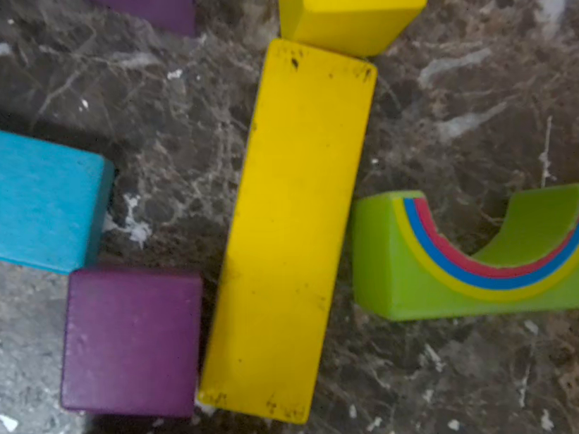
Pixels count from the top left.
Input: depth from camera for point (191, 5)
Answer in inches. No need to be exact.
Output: 5 inches
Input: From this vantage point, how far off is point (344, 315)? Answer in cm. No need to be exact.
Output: 14 centimetres
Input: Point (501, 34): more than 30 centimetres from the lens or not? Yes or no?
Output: No
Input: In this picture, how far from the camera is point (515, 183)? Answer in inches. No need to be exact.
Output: 6 inches
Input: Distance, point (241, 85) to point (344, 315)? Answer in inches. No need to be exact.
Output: 3 inches
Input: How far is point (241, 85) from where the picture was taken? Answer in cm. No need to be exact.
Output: 14 centimetres
